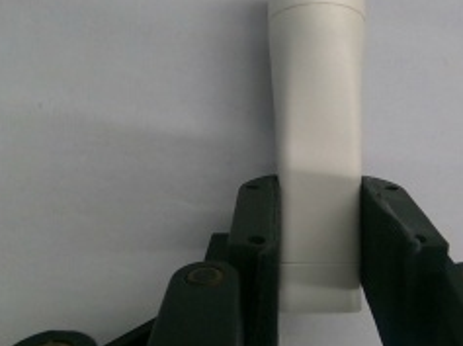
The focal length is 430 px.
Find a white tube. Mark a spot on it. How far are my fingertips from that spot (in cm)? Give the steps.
Where the fingertips would meet: at (327, 217), depth ≈ 11.2 cm
White tube: at (315, 0), depth ≈ 9.5 cm
Ahead = object depth − fingertip depth = 9.5 − 11.2 = -1.7 cm
Right of the fingertips ≈ -0.4 cm
Down from the fingertips ≈ -4.9 cm
Distance = √(ahead² + right² + down²) = √((-1.7)² + (-0.4)² + (-4.9)²) = 5.2 cm
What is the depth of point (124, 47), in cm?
10.9
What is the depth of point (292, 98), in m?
0.10
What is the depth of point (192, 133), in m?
0.12
